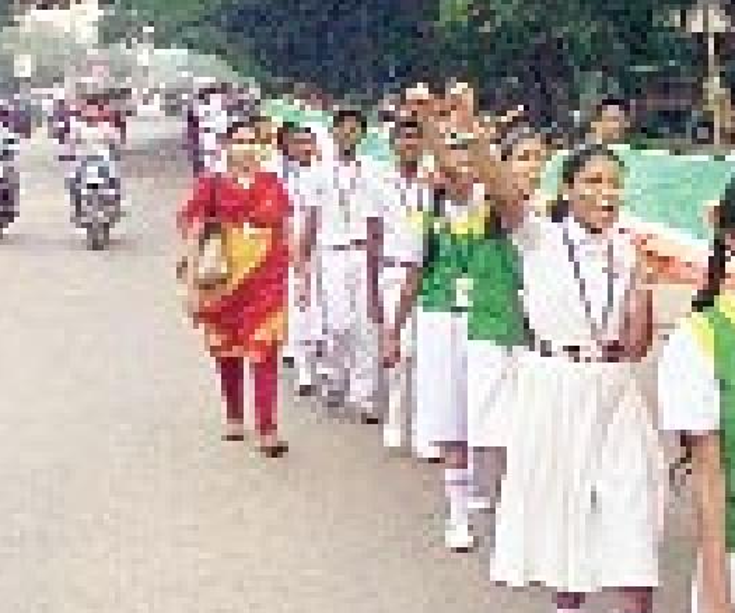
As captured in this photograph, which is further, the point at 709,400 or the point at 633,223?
the point at 633,223

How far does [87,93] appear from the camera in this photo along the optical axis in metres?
25.9

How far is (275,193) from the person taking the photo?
1158cm

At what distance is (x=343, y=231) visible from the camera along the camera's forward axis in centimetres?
1279

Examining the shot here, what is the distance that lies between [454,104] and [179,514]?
8.82 ft

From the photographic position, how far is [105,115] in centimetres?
2513

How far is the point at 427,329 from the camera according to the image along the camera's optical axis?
9.69 metres

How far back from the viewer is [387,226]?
38.0 feet

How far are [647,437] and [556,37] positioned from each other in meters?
27.0

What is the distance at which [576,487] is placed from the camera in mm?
6540

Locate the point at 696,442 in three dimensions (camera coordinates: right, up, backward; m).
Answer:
(0.61, -0.25, -4.35)

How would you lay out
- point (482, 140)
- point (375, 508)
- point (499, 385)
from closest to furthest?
point (482, 140) < point (499, 385) < point (375, 508)

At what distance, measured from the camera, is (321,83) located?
44.9 metres

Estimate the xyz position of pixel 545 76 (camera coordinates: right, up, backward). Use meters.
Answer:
(2.67, 3.46, -35.37)

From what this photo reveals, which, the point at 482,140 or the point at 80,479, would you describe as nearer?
the point at 482,140

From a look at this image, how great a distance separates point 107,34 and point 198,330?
2375 inches

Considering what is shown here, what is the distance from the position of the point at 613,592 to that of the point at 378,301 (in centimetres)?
483

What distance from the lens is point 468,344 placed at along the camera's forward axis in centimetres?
863

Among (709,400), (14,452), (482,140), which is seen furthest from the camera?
(14,452)

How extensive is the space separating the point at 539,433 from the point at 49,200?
98.2 ft

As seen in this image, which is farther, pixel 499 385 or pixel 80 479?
pixel 80 479

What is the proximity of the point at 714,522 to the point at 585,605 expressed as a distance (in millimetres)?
3096

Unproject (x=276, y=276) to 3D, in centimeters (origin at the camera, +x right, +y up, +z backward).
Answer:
(-44, 15, -1138)
